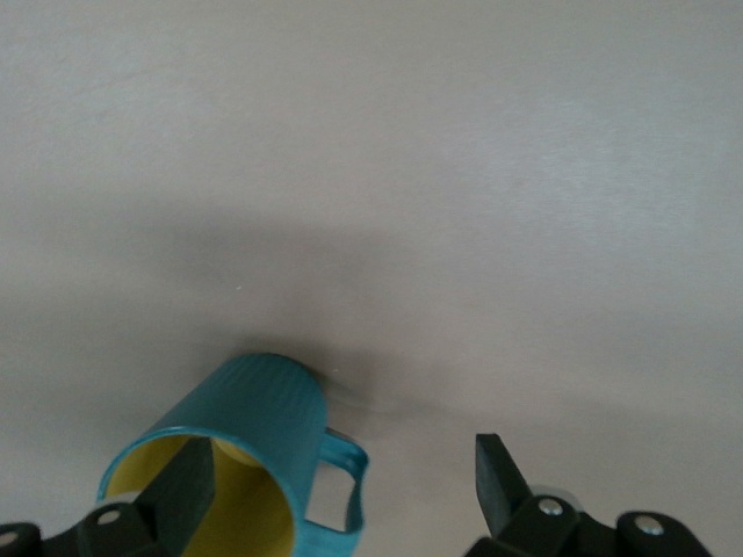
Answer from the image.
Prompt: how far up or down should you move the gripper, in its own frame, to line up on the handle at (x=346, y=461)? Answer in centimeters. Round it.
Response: 6 cm down

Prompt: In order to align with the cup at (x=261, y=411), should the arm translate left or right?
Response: left

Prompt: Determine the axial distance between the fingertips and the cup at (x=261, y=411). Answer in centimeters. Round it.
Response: about 4 cm

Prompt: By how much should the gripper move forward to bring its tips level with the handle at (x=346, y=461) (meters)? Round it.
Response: about 0.09 m

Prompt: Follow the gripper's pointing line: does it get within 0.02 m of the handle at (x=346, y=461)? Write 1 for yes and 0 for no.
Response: 0

